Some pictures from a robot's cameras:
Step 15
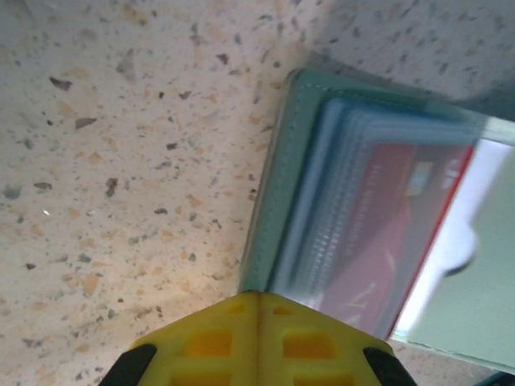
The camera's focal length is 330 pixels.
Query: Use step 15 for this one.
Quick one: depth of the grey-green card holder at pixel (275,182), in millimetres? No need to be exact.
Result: 86
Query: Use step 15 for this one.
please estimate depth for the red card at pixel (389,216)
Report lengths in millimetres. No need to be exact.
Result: 101
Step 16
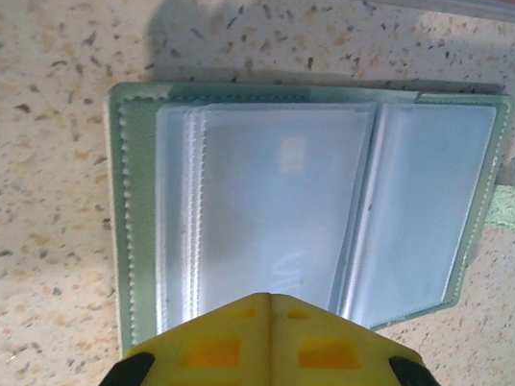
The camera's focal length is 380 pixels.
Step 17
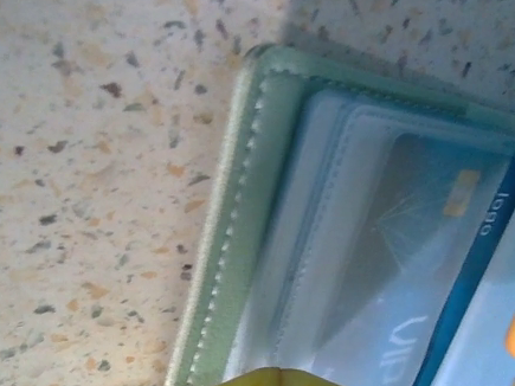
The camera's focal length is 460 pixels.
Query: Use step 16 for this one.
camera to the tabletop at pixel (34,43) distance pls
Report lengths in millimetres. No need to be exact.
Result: 80
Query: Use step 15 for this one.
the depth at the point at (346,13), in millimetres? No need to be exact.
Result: 78
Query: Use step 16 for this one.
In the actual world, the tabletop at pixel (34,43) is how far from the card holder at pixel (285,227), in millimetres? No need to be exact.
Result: 80
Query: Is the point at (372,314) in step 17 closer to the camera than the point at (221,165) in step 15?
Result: no
